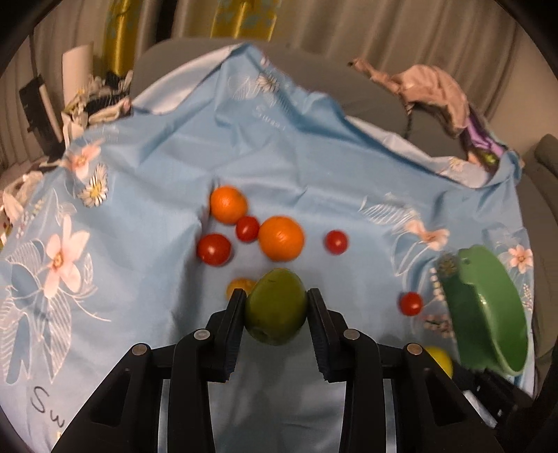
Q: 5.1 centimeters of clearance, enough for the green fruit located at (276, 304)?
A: Yes.
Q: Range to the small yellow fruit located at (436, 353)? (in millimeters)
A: 122 millimeters.
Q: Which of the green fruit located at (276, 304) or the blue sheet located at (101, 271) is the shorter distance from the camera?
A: The green fruit.
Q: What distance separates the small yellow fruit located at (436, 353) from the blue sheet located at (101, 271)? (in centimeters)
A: 30.6 centimeters.
